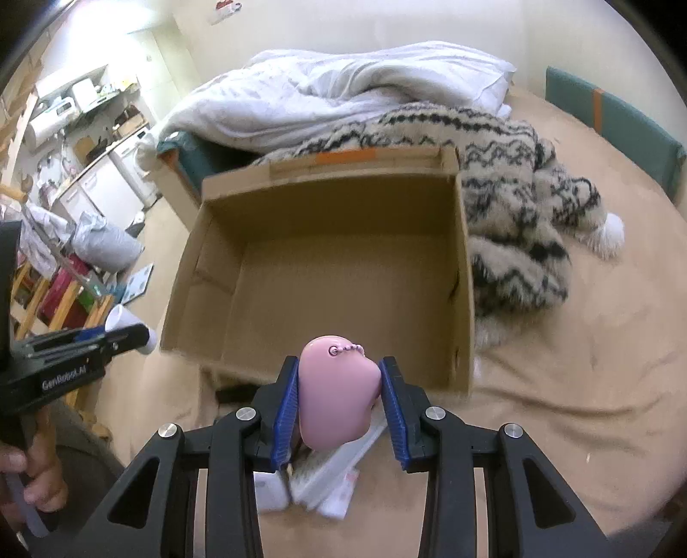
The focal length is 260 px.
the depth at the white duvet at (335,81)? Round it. 57 centimeters
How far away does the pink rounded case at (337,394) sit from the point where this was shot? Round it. 10 centimeters
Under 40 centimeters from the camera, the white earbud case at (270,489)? yes
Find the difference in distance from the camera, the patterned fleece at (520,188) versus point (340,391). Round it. 17 centimeters
